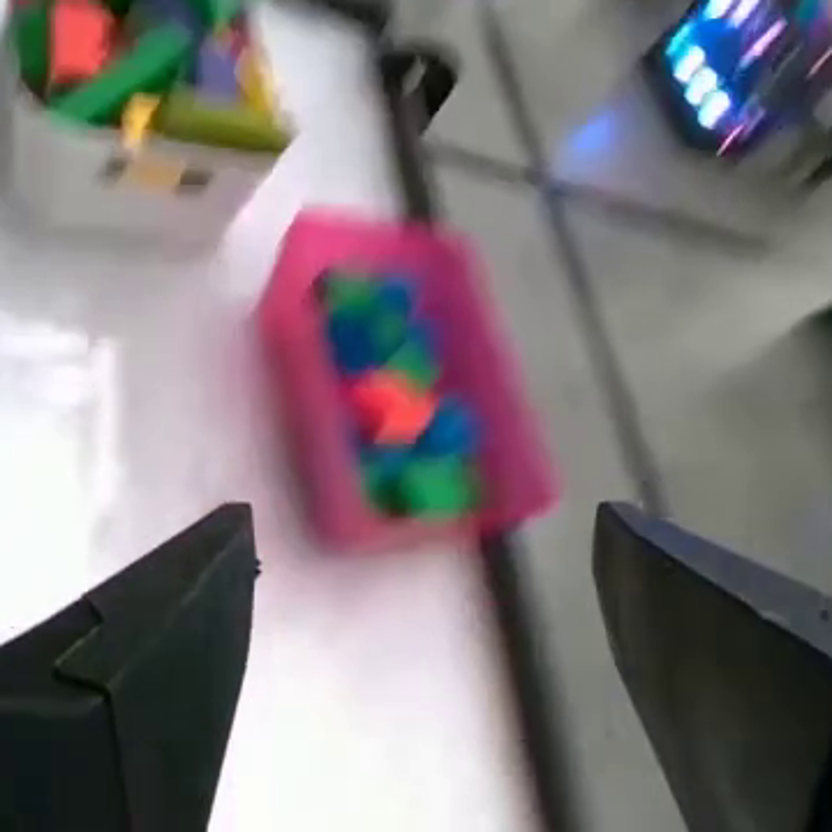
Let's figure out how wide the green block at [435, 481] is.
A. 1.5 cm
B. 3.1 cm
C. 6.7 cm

B.

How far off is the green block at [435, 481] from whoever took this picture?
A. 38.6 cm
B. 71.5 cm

A.

